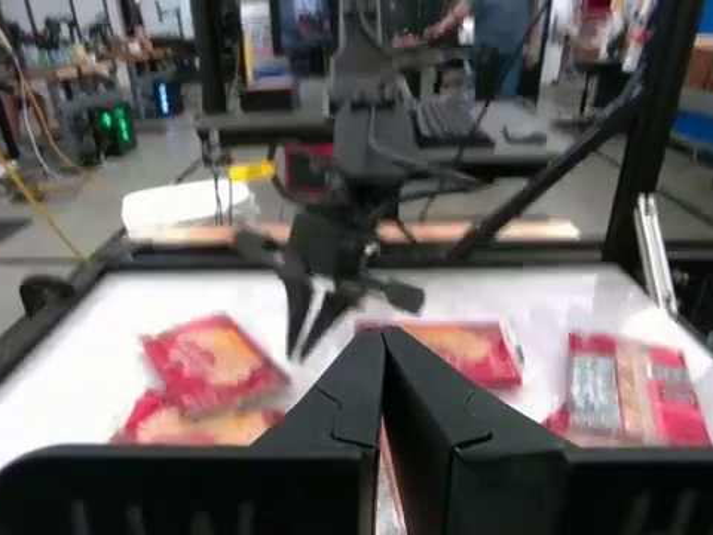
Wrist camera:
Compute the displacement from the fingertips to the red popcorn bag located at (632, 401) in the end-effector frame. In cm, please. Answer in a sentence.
Relative to the gripper's fingertips, the red popcorn bag located at (632, 401) is positioned 23.6 centimetres right, 18.2 centimetres down and 24.3 centimetres forward.
